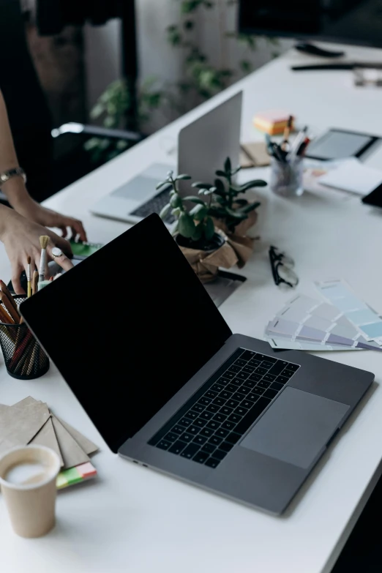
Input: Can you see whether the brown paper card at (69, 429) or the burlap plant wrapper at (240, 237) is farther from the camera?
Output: the burlap plant wrapper
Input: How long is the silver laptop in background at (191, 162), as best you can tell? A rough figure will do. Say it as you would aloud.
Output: thirty-one centimetres
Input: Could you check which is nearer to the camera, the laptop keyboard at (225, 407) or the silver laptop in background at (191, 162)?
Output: the laptop keyboard
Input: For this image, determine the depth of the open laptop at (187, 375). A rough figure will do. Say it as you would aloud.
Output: one hundred fifty-one centimetres
